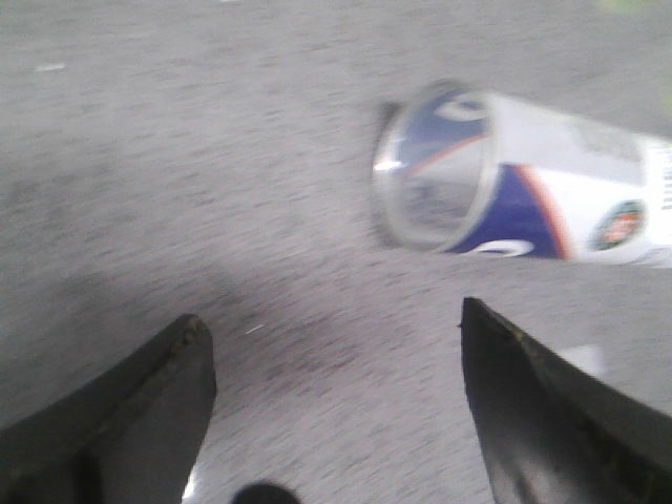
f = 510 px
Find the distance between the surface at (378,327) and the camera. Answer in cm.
Approximately 24.1cm
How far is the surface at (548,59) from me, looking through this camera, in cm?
Approximately 35.0cm
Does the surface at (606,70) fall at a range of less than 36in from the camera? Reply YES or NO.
YES
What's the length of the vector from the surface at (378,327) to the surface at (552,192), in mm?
Approximately 97mm
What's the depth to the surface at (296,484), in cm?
Approximately 20.8cm
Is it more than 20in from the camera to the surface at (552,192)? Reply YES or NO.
NO
